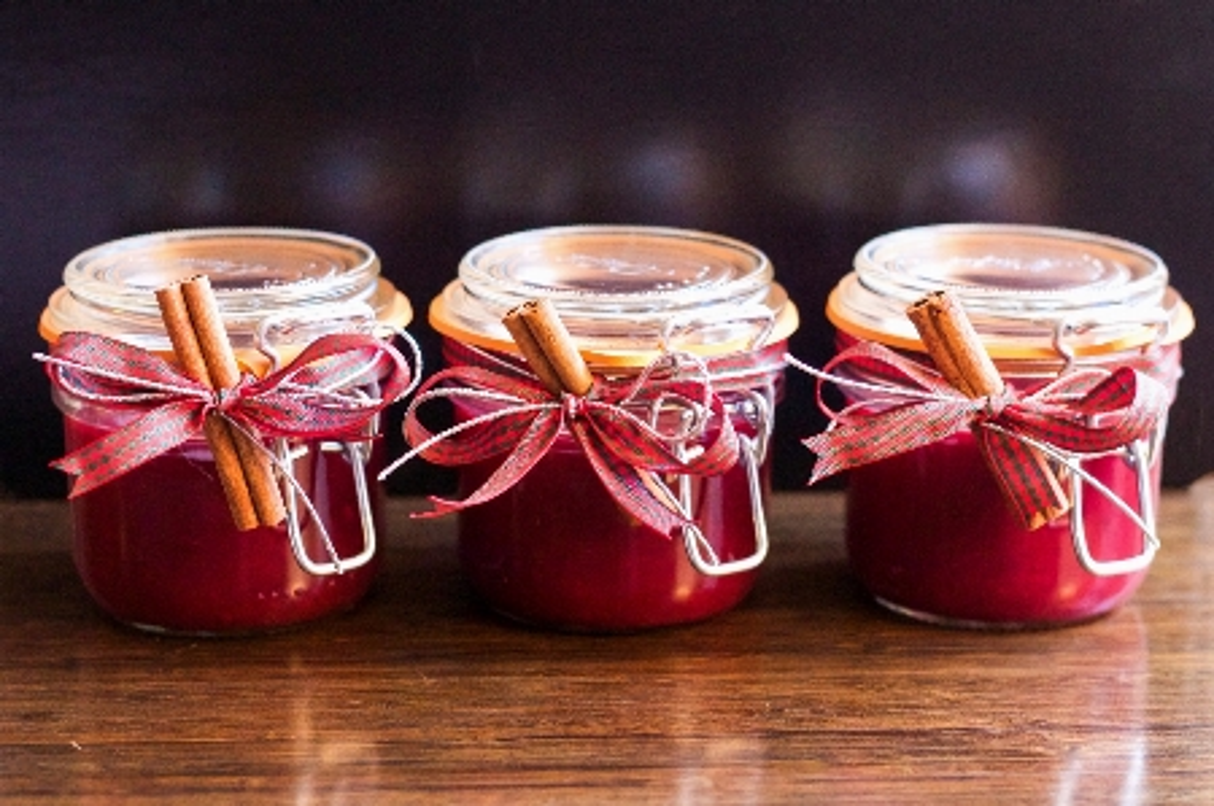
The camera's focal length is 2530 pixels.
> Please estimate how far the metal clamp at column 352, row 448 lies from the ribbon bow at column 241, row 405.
4.4 centimetres
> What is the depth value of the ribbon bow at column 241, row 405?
67.6 centimetres
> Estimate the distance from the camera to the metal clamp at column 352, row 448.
71.0 centimetres
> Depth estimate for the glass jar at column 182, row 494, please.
69.7 centimetres
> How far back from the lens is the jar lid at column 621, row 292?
72.2 centimetres
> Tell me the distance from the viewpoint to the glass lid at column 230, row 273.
73.5 centimetres
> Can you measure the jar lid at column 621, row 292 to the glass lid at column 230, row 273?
11.4 centimetres
